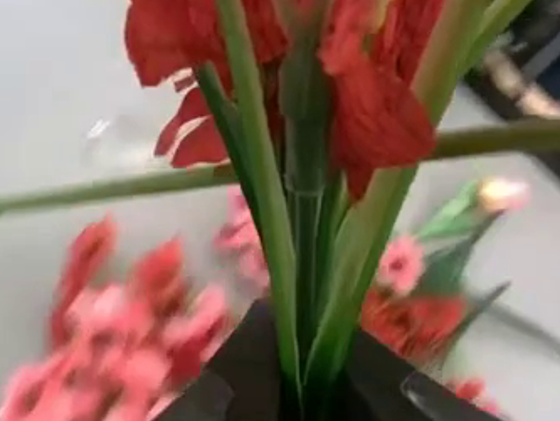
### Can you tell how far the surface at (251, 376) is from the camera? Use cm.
7.2

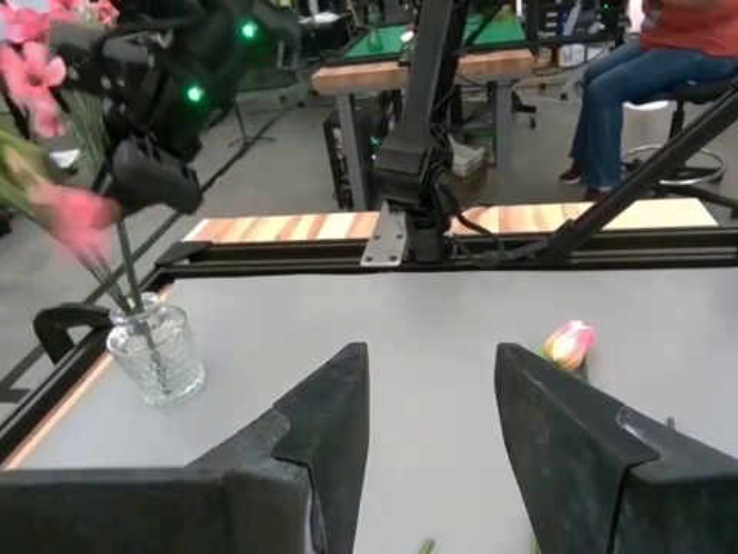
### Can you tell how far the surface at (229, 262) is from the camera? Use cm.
69.6

